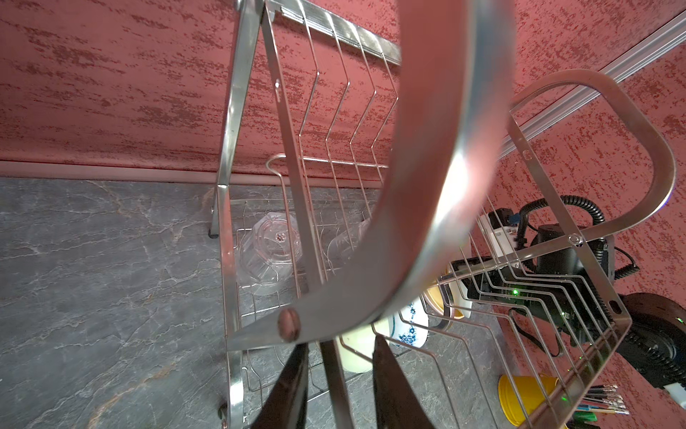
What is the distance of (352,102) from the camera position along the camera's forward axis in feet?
1.256

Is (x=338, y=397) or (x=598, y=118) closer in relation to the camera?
(x=338, y=397)

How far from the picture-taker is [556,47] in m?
0.401

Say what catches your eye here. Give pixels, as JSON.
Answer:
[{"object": "pale green bowl", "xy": [358, 365]}, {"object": "blue-floral bowl", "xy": [410, 326]}]

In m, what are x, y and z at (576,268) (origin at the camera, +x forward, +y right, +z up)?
(0.283, 0.278, -0.061)

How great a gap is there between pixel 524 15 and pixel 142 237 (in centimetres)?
59.9

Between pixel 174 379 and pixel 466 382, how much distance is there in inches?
21.57

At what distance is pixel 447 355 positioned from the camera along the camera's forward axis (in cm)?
52.4

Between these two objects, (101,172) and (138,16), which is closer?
(138,16)

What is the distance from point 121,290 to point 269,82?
0.312 m

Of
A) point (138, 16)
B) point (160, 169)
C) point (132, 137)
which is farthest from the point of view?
point (160, 169)

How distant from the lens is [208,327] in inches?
13.23

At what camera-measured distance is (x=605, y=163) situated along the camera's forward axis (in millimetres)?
530

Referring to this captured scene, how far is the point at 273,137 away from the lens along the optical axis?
1.339ft

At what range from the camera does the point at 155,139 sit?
1.143 feet

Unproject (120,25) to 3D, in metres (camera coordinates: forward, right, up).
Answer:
(0.221, -0.201, 0.161)

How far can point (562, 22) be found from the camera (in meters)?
0.357

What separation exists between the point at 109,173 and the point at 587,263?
2.059ft
